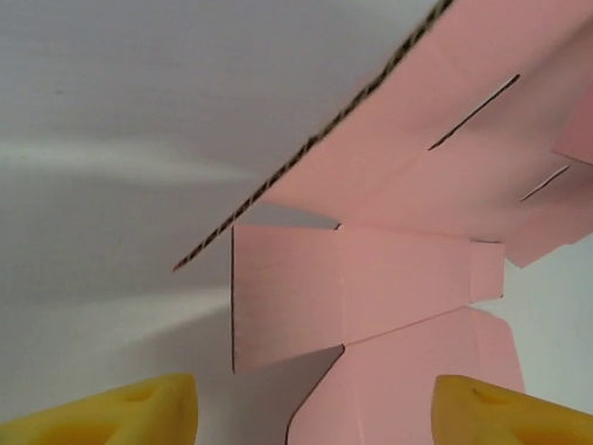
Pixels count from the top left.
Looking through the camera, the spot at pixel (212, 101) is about 18 cm away.
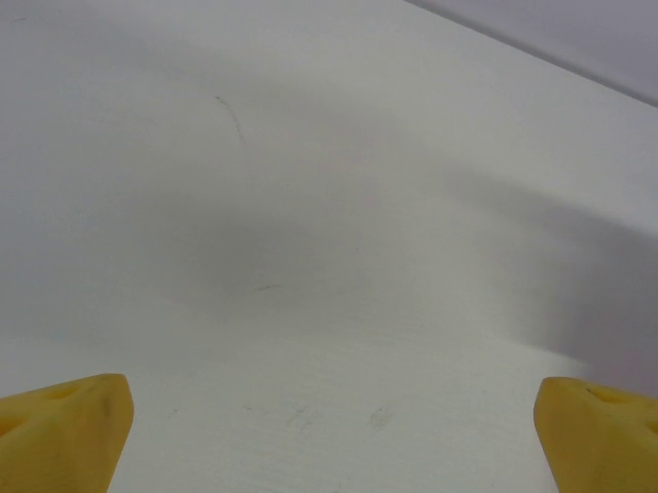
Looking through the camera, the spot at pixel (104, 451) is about 9 cm away.
